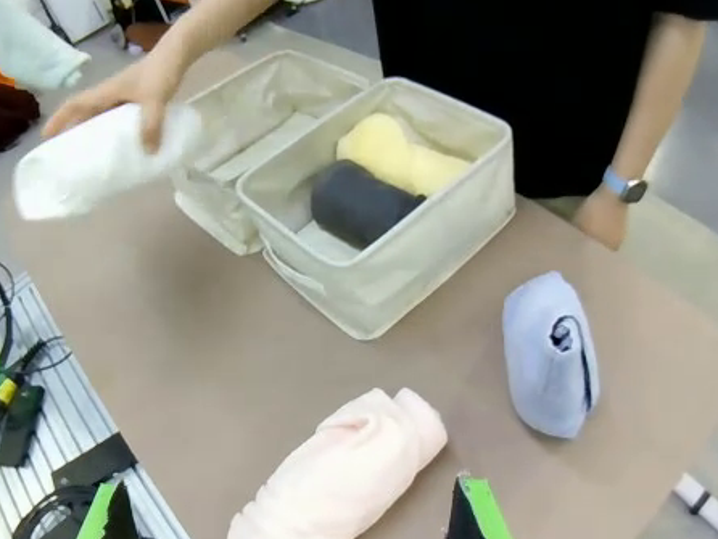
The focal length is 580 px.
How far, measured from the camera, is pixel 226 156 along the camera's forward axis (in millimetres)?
932

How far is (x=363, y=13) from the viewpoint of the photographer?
306.9 centimetres

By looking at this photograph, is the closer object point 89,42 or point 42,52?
point 42,52

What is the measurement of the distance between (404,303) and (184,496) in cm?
33.2

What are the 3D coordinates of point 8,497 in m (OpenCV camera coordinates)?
(-0.561, 0.363, 0.770)

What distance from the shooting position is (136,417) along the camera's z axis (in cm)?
66.4

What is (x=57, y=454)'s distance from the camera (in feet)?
2.659

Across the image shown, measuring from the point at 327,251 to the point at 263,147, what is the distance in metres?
0.270

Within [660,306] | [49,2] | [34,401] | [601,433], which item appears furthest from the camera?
[49,2]

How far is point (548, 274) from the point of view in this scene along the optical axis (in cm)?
63.5

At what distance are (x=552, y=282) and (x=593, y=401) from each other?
155 mm

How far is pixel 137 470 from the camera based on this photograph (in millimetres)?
770

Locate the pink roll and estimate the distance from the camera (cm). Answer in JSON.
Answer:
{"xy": [340, 485], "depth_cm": 49.1}

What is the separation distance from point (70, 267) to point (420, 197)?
56.3 centimetres

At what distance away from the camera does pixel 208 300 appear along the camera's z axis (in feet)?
2.494

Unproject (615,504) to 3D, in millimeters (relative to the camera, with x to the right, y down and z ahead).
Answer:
(259, 224, 507)

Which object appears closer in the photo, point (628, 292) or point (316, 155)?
point (628, 292)

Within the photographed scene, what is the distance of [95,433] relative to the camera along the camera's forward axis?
2.702 ft
